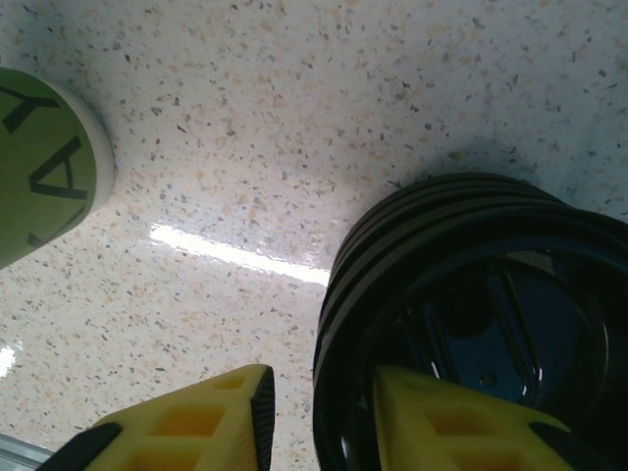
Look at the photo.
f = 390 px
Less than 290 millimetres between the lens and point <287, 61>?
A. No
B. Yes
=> B.
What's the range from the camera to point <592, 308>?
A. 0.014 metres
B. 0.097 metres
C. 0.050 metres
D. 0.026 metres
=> B.
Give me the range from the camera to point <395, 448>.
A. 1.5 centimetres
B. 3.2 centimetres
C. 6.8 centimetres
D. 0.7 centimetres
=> C.
